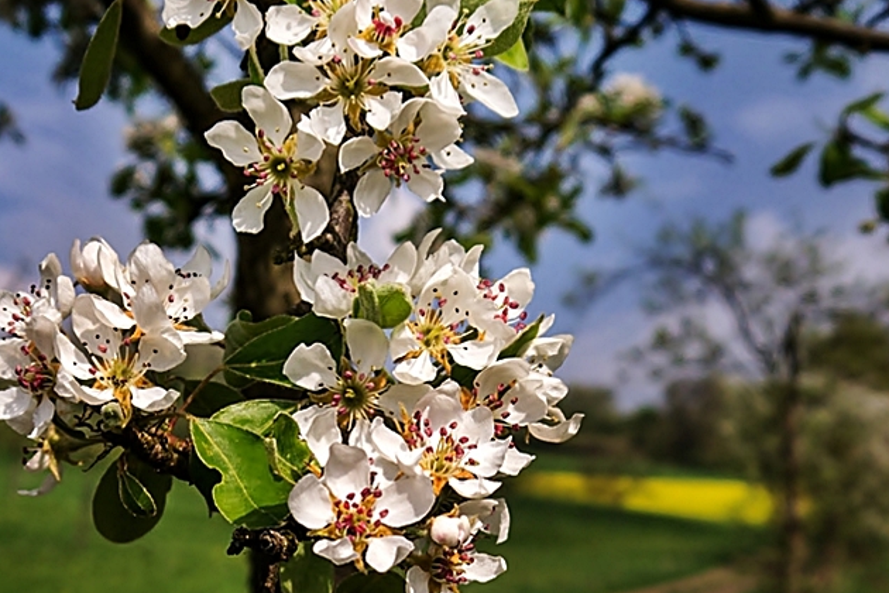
* **the white blossom at [273, 164] major axis length:** 3.5 cm.
* **the white blossom at [273, 164] range from camera:** 27.5 cm.
* **the flower cluster at [422, 414] observed depth:** 26.5 cm.
* **Euclidean distance the flower cluster at [422, 414] to the white blossom at [273, 164]:** 6.3 cm.
